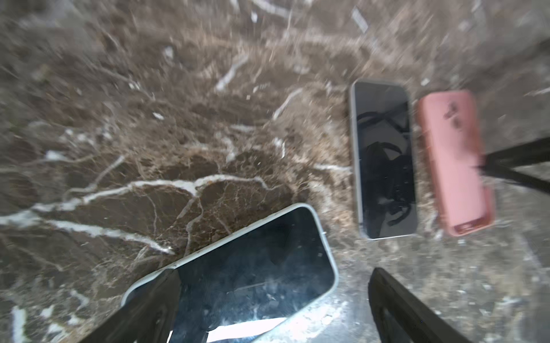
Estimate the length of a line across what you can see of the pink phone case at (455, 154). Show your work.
Physical size: about 15.5 cm
Endpoints: (443, 92), (470, 232)
Apparent size = sqrt((470 - 443)^2 + (232 - 92)^2) = 143 px
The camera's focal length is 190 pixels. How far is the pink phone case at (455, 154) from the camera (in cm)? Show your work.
Depth = focal length * physical size / apparent size = 190 * 15.5 / 143 = 20.6 cm
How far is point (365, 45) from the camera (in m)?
0.209
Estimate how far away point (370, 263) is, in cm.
18.5
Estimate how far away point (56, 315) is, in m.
0.123
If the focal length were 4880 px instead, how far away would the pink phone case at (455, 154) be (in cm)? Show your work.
Depth = focal length * physical size / apparent size = 4880 * 15.5 / 143 = 529.0 cm
